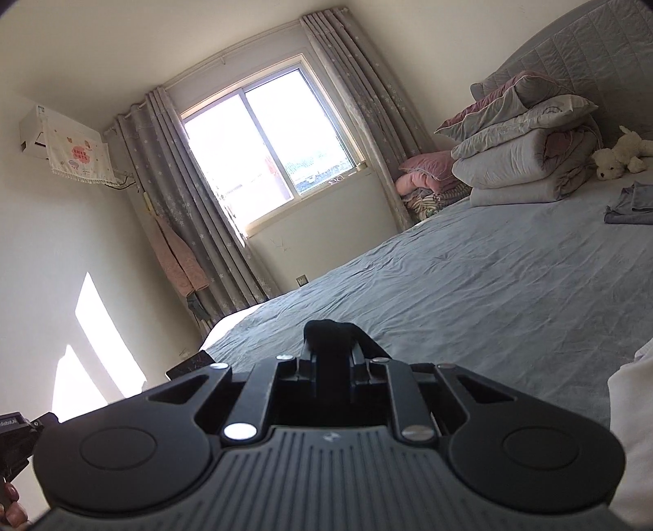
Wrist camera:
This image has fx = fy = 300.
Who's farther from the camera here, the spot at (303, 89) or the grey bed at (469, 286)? The spot at (303, 89)
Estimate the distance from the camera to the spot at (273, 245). 2.60m
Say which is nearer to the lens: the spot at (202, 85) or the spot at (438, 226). The spot at (438, 226)
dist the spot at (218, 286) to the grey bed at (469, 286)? 2.23m
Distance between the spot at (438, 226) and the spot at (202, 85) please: 2.49m
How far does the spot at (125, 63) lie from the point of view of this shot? 1.52m
